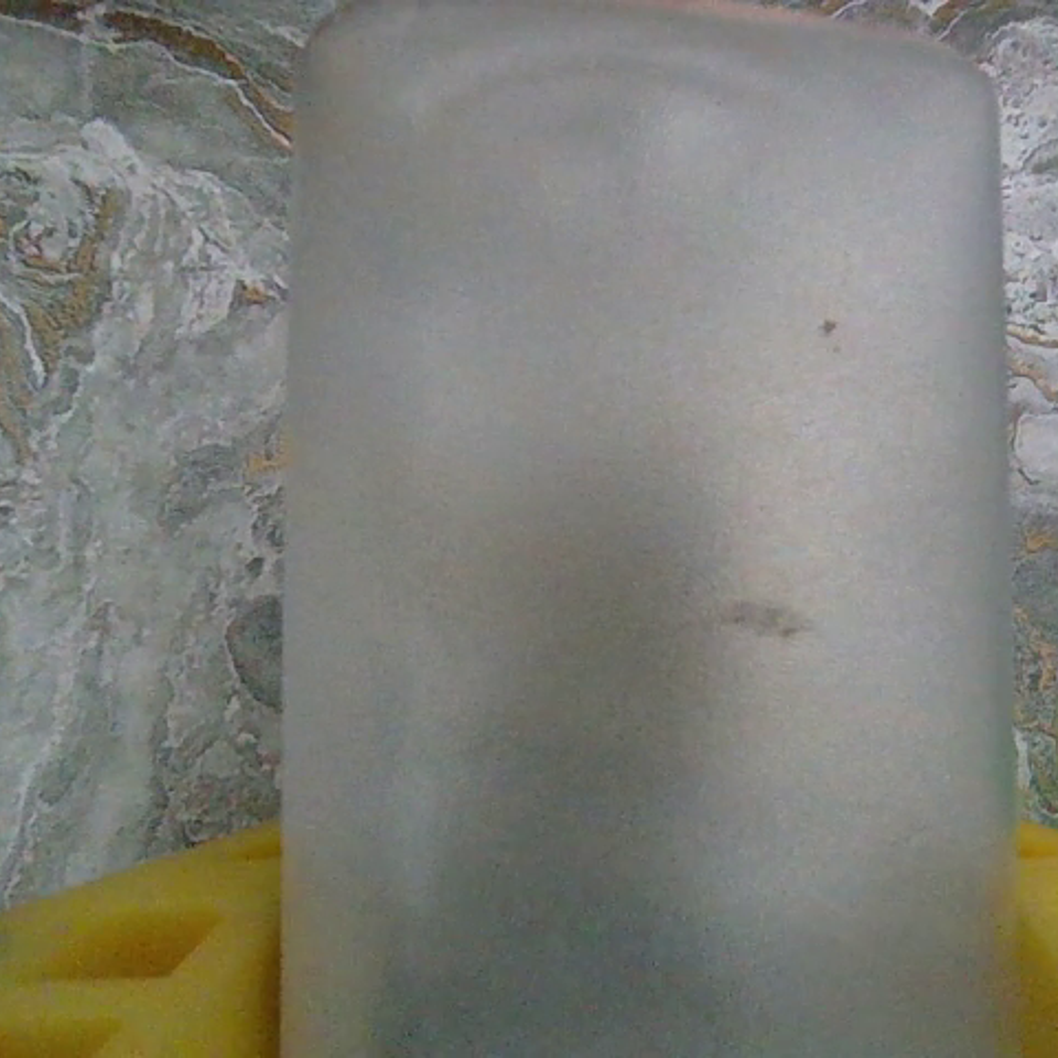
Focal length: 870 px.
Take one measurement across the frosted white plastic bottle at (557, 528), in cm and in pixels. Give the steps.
Real span: about 5.6 cm
Edge pixels: (287, 528), (1008, 528)
Span in the image = 1008 - 287 = 721 px
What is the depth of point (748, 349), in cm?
6.1
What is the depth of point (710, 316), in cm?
6.0
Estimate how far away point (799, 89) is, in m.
0.061
